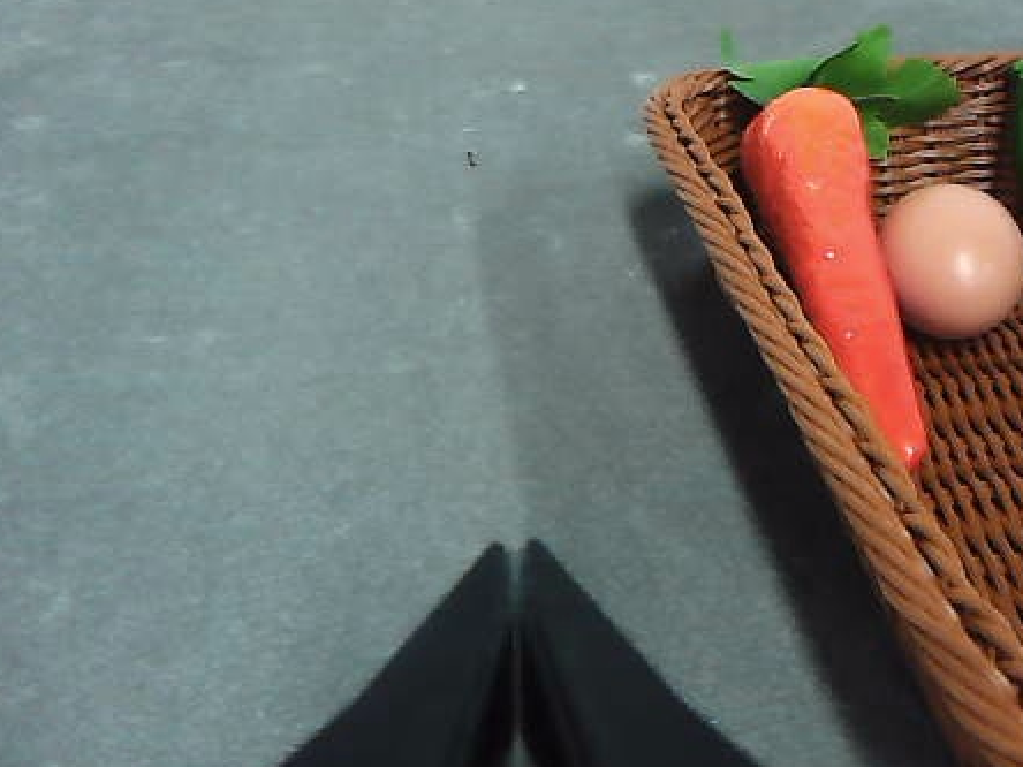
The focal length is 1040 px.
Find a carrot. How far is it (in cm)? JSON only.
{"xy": [805, 157], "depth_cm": 33.4}
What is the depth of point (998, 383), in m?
0.319
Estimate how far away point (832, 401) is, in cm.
23.2
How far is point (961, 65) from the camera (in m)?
0.393
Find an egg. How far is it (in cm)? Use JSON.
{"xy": [952, 242], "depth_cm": 31.9}
